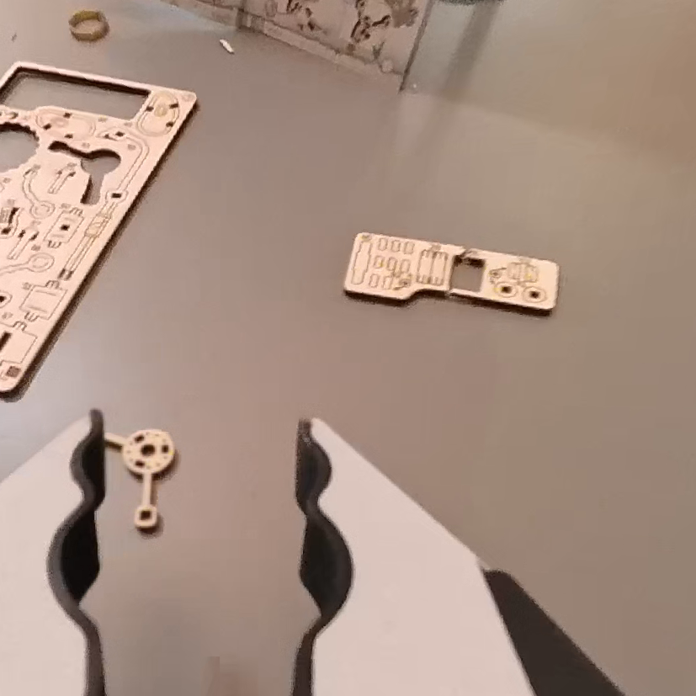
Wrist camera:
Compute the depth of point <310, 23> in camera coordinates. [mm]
334
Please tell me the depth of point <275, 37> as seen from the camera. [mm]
343
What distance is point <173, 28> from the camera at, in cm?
34.5
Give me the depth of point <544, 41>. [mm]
351
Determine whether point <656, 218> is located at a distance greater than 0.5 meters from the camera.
nope
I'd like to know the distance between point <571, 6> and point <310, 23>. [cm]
12.0
